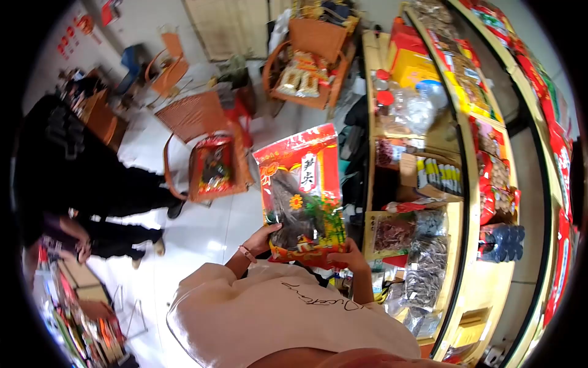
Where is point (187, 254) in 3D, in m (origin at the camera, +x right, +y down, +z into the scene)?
(-1.033, 0.653, 1.445)

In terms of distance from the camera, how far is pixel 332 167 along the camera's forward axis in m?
0.442

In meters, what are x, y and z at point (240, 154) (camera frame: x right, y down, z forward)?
(-0.310, -0.163, 0.966)

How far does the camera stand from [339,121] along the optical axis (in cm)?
161.9

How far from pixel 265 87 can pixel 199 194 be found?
90.2 centimetres

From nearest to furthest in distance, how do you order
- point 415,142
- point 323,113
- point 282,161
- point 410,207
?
1. point 282,161
2. point 410,207
3. point 415,142
4. point 323,113

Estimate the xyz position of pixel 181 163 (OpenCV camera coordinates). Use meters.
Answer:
(-1.101, -0.202, 1.507)

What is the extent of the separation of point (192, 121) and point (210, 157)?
25.6cm

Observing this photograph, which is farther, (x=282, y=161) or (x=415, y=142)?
(x=415, y=142)

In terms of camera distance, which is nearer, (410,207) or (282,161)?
(282,161)

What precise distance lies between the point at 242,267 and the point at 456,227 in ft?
3.820

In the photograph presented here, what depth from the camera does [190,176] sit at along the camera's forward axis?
43.65 inches

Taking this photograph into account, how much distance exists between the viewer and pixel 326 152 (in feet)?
1.521

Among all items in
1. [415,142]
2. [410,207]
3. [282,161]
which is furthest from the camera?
[415,142]

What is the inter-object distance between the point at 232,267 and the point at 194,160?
3.027ft

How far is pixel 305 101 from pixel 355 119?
531 millimetres

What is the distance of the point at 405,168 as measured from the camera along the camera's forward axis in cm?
67.6

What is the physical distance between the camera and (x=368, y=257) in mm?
792

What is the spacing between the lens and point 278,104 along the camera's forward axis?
1.677 m

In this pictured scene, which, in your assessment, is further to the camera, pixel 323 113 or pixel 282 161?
pixel 323 113

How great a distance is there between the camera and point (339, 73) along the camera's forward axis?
1.072m

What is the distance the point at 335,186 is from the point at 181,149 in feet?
5.334

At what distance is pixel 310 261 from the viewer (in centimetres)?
41.9
